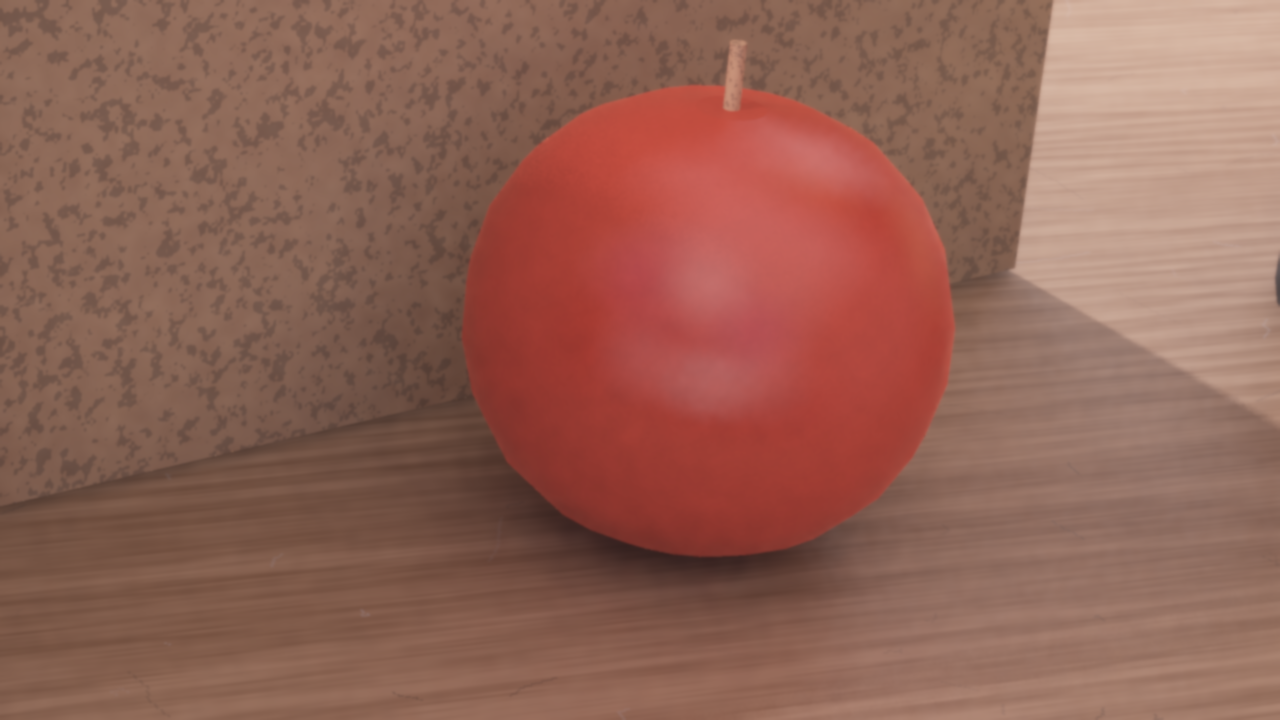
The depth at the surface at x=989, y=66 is 680 mm.
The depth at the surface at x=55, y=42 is 552 mm.
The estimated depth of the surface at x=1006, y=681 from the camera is 557 mm.
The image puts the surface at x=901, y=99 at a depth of 669 mm.
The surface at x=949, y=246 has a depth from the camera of 691 mm.
